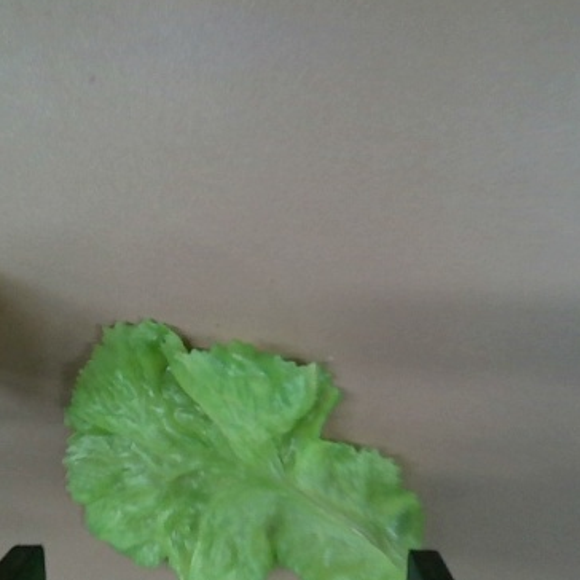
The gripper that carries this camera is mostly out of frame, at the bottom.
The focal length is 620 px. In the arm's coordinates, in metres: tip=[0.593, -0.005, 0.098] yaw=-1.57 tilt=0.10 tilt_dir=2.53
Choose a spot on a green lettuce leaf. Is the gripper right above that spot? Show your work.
Green lettuce leaf: at (201, 467)
Spot straight below the gripper: (255, 444)
Gap right in the picture ≈ -0.023 m
Gap up in the picture ≈ -0.013 m
Picture right, in the arm's axes = (cos(yaw), sin(yaw)) = (cos(-1.57), sin(-1.57)) = (0.001, -1.000)
Picture up, in the arm's axes = (-sin(yaw), cos(yaw)) = (1.000, 0.001)
Move = gap right * picture right + gap up * picture up = -0.023 * (0.001, -1.000) + (-0.013) * (1.000, 0.001) = (-0.013, 0.023) m
Goal = tip + move = (0.593, -0.005) + (-0.013, 0.023) = (0.580, 0.018) m
Distance to move = sqrt((-0.013)^2 + 0.023^2) = 0.026 m
Lined up (within 0.02 m)? 0.026 >= 0.02, so no
